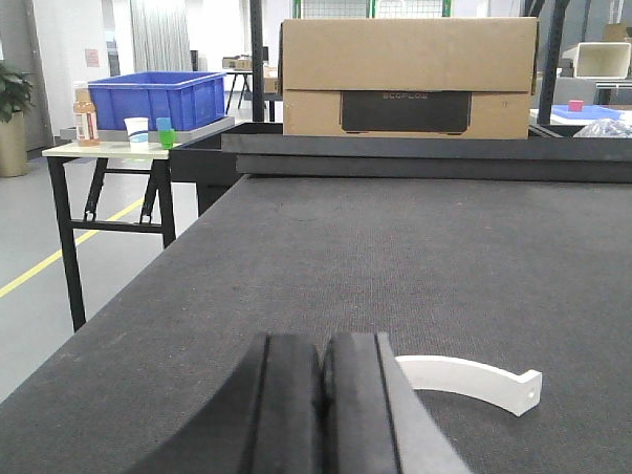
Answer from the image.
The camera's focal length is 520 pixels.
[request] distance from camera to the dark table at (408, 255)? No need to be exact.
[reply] 62 cm or so.
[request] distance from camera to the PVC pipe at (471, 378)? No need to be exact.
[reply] 37 cm or so.
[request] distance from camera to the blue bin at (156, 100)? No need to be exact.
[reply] 157 cm or so.
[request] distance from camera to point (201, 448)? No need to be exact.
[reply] 7 cm or so.
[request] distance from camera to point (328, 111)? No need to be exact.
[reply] 102 cm or so.
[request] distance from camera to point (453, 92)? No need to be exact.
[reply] 99 cm or so.
